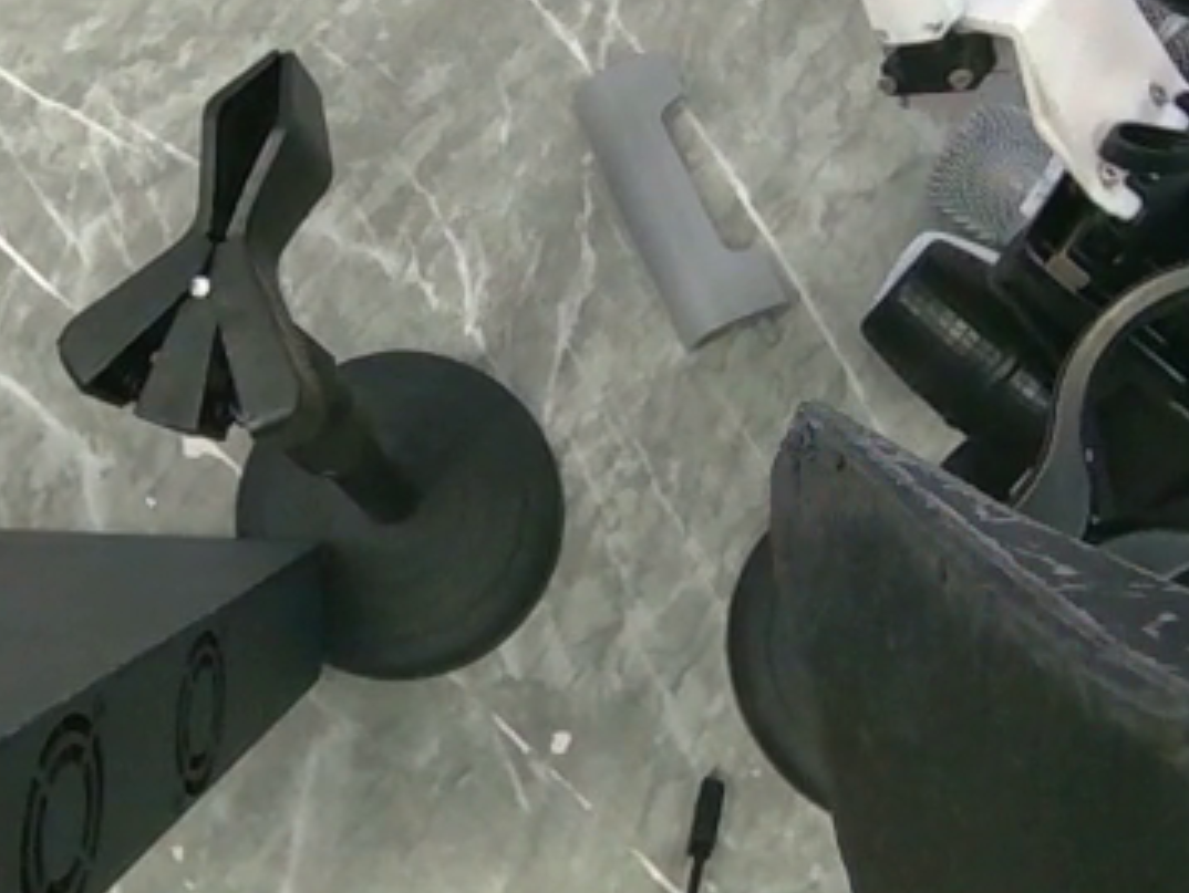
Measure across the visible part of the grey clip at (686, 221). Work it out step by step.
Physical size ≈ 10.4 cm
Opposite edges: (612, 68), (737, 325)
Size in pixels = √((737 − 612)² + (325 − 68)²) = 286 px
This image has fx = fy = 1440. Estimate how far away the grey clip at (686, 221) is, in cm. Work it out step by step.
Depth = focal length × physical size ÷ size in pixels = 1440 × 10.4 ÷ 286 = 52.4 cm
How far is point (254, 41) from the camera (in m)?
0.57
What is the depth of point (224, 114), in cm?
28.4
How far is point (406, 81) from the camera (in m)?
0.55
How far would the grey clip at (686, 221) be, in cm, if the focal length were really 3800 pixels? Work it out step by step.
Depth = focal length × physical size ÷ size in pixels = 3800 × 10.4 ÷ 286 = 138.2 cm
